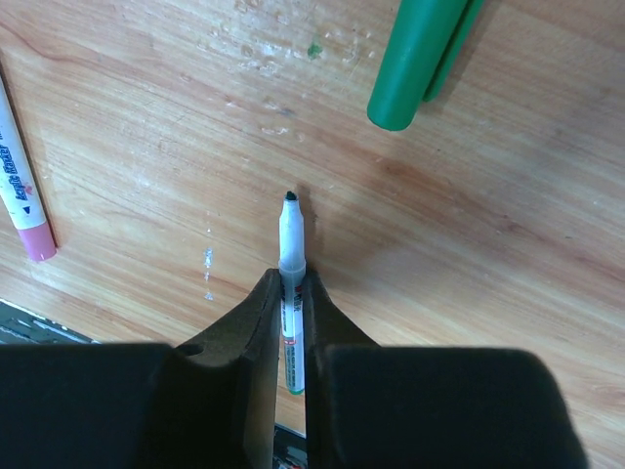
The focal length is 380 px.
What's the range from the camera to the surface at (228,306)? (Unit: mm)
190 mm
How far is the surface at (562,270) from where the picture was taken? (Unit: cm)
10.9 cm
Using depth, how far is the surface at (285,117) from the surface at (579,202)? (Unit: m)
0.078 m
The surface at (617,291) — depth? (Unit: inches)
4.3 in
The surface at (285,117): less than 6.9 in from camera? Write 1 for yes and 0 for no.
1
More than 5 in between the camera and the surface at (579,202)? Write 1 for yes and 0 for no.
0
